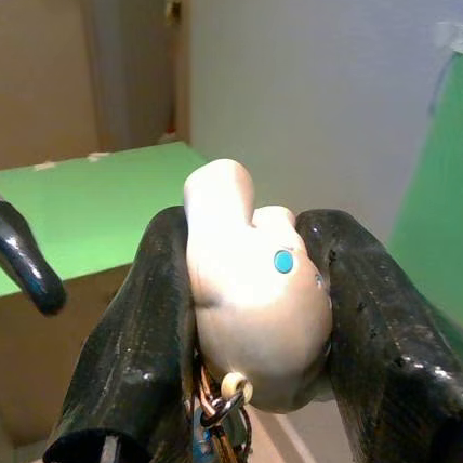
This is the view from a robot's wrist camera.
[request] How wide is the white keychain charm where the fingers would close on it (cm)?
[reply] 2.4cm wide.
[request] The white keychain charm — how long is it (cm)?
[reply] 5.0cm end to end.
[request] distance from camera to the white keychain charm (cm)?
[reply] Roughly 7.0cm.
